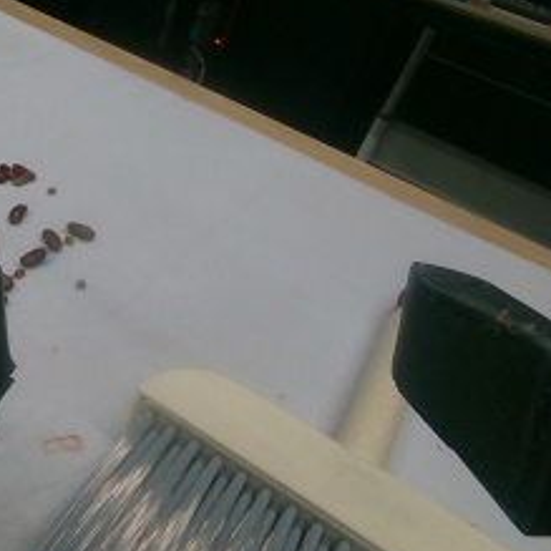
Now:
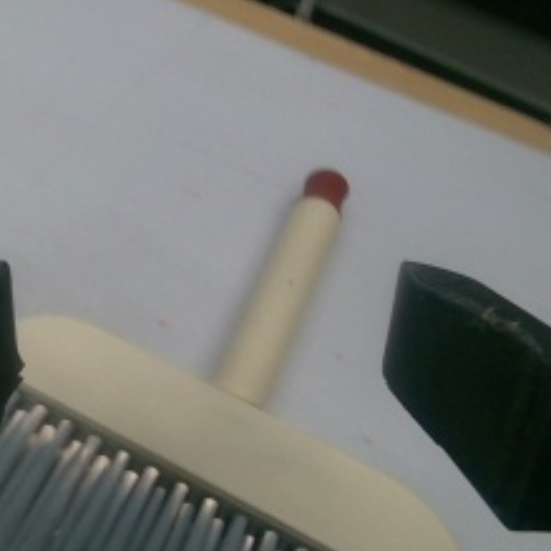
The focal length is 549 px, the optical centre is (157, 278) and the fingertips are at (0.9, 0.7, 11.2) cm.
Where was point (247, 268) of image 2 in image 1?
[352, 362]
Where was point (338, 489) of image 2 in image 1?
[464, 545]
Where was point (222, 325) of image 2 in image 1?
[335, 404]
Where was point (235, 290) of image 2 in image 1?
[343, 377]
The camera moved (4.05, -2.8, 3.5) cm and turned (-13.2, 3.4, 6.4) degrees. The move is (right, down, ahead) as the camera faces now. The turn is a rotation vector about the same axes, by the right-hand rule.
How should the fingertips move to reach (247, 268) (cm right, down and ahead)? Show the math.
Same point in image 1: (352, 362)
Lens distortion: small
Without the rotation = (352, 362) rotated by (13.2, -3.4, -6.4) degrees = (316, 215)
Disparity in x = 316 - 247 = 69 px
Pixels from centre = 316 - 157 = 159 px
Depth = (focal length * move right - pixels from centre * move ahead) / disparity = (549 * 4.05 - 159 * 3.5) / 69 = (2223.45 - 556.5) / 69 = 1666.95 / 69 = 24.2 cm
Right of the camera = (x - centre x) * depth / focal length = (247 - 157) * 24.2 / 549 = 4.0 cm
Down from the camera = (y - centre y) * depth / focal length = (268 - 278) * 24.2 / 549 = -0.4 cm
From the fingertips = (right, down, depth) - fingertips = (4.0, -0.4, 24.2) - (0.9, 0.7, 11.2) = (3.1, -1.1, 13.0) cm
Between the fingers? no
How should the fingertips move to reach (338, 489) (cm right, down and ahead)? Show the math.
Same point in image 1: (464, 545)
Lens distortion: small
Without the rotation = (464, 545) rotated by (13.2, -3.4, -6.4) degrees = (421, 367)
Disparity in y = 367 - 489 = -122 px
Pixels from centre = 367 - 278 = 89 px
Depth = (focal length * move down - pixels from centre * move ahead) / disparity = (549 * (-2.8) - 89 * 3.5) / (-122) = (-1537.2 - 311.5) / (-122) = -1848.7 / (-122) = 15.2 cm
Right of the camera = (x - centre x) * depth / focal length = (338 - 157) * 15.2 / 549 = 5.0 cm
Down from the camera = (y - centre y) * depth / focal length = (489 - 278) * 15.2 / 549 = 5.8 cm
From the fingertips = (right, down, depth) - fingertips = (5.0, 5.8, 15.2) - (0.9, 0.7, 11.2) = (4.1, 5.1, 4.0) cm
Between the fingers? no
